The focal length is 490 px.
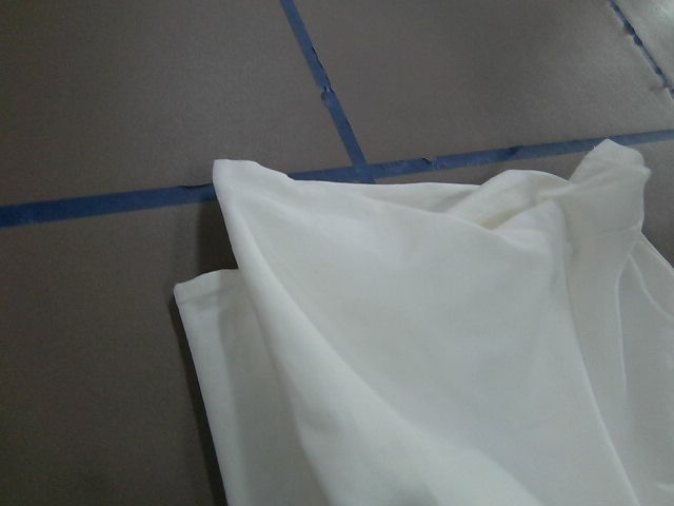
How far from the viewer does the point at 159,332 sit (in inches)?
7.86

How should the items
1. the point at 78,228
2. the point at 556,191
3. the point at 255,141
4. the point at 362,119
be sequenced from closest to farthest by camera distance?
the point at 78,228 < the point at 255,141 < the point at 362,119 < the point at 556,191

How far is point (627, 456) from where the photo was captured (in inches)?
10.40

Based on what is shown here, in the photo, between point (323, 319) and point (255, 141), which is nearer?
point (323, 319)

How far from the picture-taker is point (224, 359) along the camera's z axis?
20.1 cm

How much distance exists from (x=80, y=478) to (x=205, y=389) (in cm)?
5.1

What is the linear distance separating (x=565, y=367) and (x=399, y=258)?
115 millimetres

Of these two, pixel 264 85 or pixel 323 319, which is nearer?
pixel 323 319

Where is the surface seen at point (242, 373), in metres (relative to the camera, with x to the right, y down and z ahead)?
(-0.039, 0.048, 0.202)

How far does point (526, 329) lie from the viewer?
0.876 ft

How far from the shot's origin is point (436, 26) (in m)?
0.369

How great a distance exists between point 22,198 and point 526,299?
0.250m

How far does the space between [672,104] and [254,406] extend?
0.493 m

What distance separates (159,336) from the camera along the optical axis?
199 millimetres

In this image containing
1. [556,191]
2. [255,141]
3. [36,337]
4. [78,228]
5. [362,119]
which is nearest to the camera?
[36,337]

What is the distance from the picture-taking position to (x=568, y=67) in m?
0.421

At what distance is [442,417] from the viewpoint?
22.7cm

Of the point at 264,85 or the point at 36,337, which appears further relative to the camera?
the point at 264,85

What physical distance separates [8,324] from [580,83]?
441 mm

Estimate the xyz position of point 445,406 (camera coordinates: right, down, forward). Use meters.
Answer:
(0.051, 0.071, 0.230)

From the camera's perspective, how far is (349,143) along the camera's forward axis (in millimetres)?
283

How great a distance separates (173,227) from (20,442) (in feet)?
0.329

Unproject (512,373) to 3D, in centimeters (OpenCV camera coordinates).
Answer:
(9.1, 6.1, 25.4)
